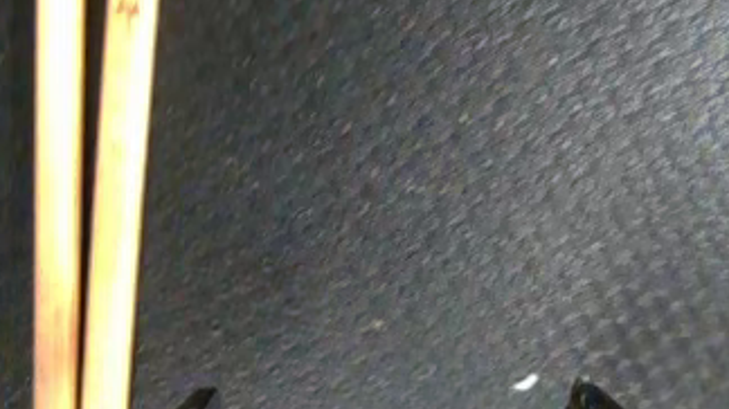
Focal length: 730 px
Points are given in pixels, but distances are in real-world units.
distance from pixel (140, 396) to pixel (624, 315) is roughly nine centimetres
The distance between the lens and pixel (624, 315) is fourteen centimetres.
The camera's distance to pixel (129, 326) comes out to thirteen centimetres.
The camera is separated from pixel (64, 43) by twelve centimetres.
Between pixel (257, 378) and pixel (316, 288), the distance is two centimetres.
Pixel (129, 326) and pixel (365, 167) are five centimetres apart.
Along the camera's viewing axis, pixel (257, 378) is fourteen centimetres out.
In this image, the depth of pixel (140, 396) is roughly fourteen centimetres.
